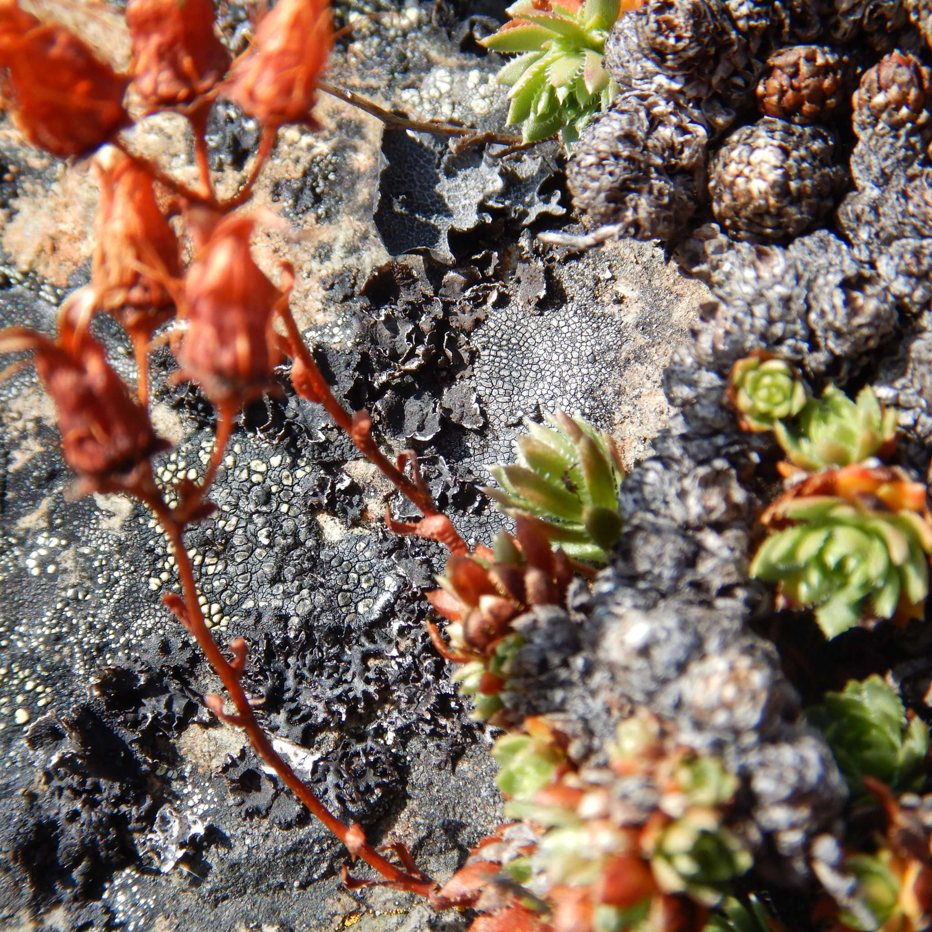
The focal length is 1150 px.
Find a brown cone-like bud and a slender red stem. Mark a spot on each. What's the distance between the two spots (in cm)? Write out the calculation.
Brown cone-like bud: at (772, 180), depth ≈ 7.1 cm
Slender red stem: at (248, 711), depth ≈ 6.9 cm
Offset in the image plane ≈ 4.6 cm
Depth offset = 7.1 - 6.9 = 0.2 cm
Straight-line distance = sqrt(offset in the image plane^2 + depth offset^2) = sqrt(4.6^2 + 0.2^2) = 4.6 cm
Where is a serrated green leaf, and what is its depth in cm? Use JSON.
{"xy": [519, 37], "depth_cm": 8.8}
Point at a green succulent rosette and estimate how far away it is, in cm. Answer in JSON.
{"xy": [566, 484], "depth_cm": 7.7}
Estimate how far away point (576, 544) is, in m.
0.07
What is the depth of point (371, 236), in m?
0.09
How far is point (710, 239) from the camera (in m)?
0.08
